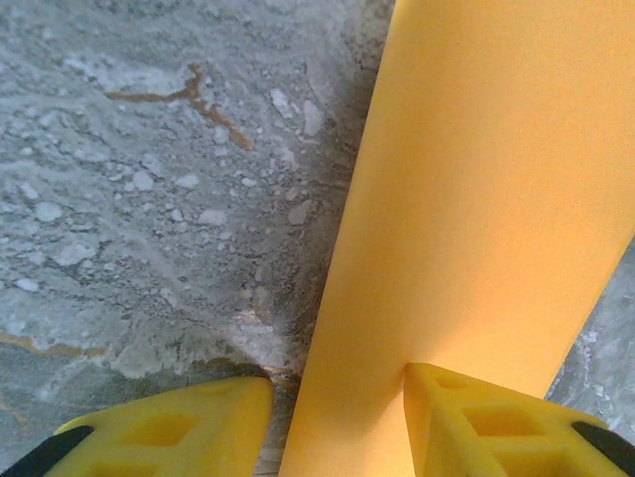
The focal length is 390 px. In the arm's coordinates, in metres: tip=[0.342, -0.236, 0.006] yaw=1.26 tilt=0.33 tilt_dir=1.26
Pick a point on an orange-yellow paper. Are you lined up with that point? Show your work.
Orange-yellow paper: pixel (486, 233)
Spot straight below the gripper: (327, 385)
Offset right in the picture ≈ 0.037 m
Offset up in the picture ≈ 0.034 m
Picture right, in the arm's axes = (cos(yaw), sin(yaw)) = (cos(1.26), sin(1.26)) = (0.306, 0.952)
Picture up, in the arm's axes = (-sin(yaw), cos(yaw)) = (-0.952, 0.306)
Move = offset right × picture right + offset up × picture up = 0.037 × (0.306, 0.952) + 0.034 × (-0.952, 0.306) = (-0.021, 0.046) m
Goal = tip + move = (0.342, -0.236) + (-0.021, 0.046) = (0.321, -0.190) m
Length of the move = √((-0.021)² + 0.046²) = 0.051 m
Lined up (within 0.02 m)? 0.051 ≥ 0.02, so no
